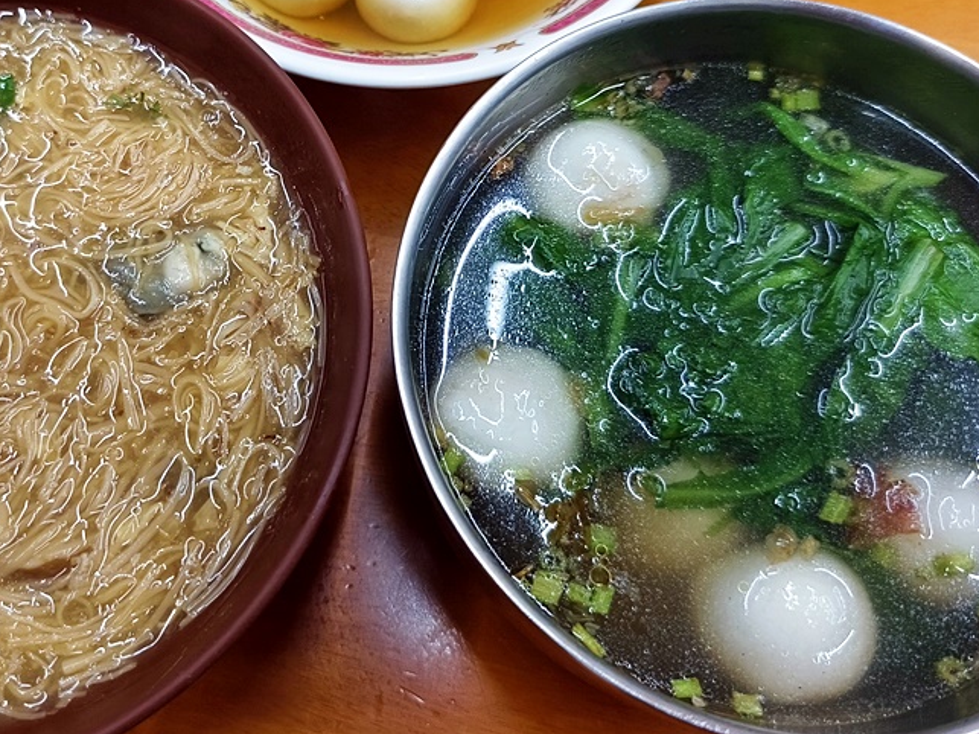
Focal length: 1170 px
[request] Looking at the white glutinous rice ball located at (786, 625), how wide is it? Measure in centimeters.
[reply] 3.9cm
